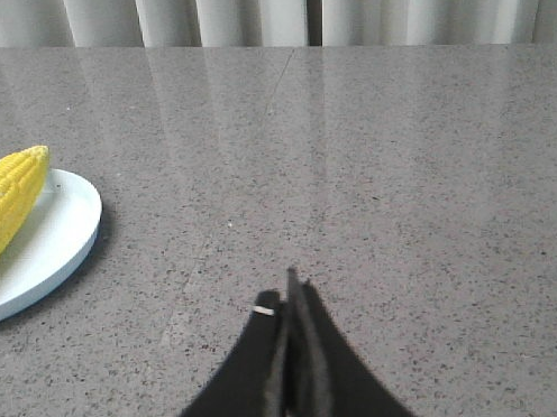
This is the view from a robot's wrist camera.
Depth comparison between the spot at pixel [279, 210] and the spot at pixel [51, 299]: which is farther?
the spot at pixel [279, 210]
Out of the spot at pixel [377, 89] and the spot at pixel [294, 266], which is closer in?
the spot at pixel [294, 266]
Camera distance of the spot at pixel [18, 284]? A rough figure will do.
38 centimeters
Please determine how far apart the spot at pixel [501, 33] and the spot at pixel [149, 265] are. A rough figure will do.
55 centimeters
What's the distance to the spot at pixel [149, 265] from the camera position? A rough figure will do.
40 centimeters
